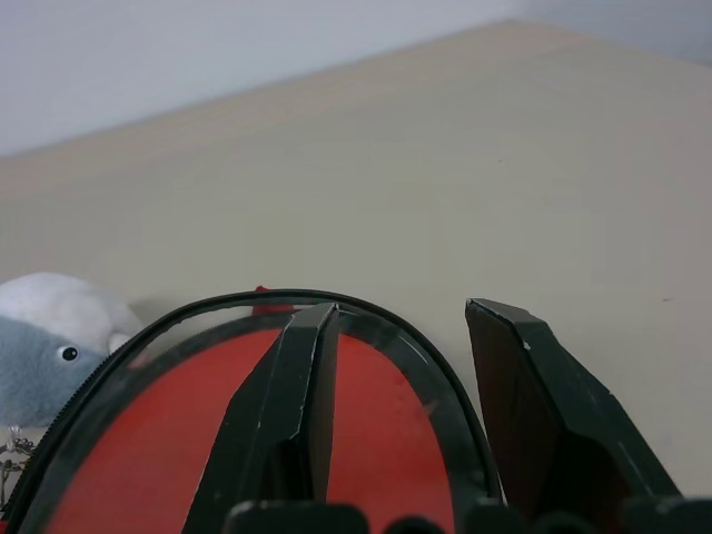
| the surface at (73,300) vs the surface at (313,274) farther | the surface at (313,274) |
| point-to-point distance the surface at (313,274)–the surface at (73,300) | 124 millimetres |
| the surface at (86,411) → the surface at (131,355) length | 26 millimetres |
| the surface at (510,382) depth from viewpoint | 77 millimetres |
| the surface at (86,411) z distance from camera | 168 millimetres |
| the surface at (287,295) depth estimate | 214 millimetres |
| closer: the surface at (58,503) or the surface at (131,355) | the surface at (58,503) |
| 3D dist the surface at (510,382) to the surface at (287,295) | 149 millimetres |
